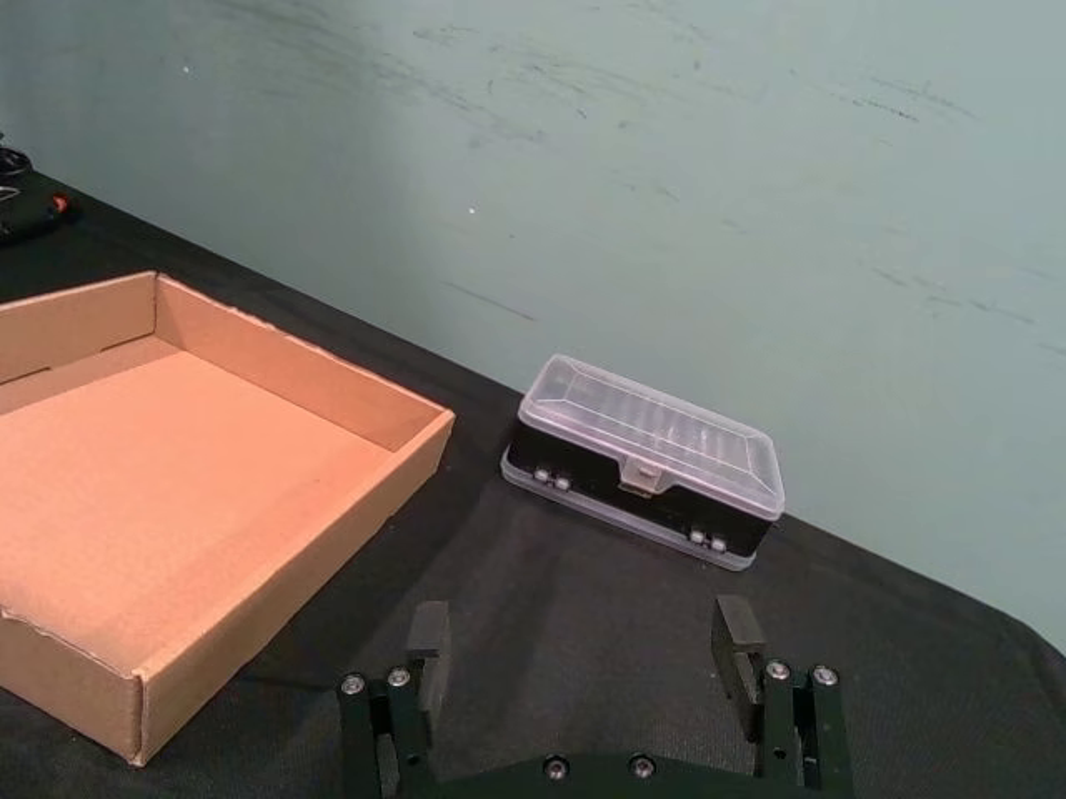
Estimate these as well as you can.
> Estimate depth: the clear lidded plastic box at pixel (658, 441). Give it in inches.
Its depth is about 14.8in.
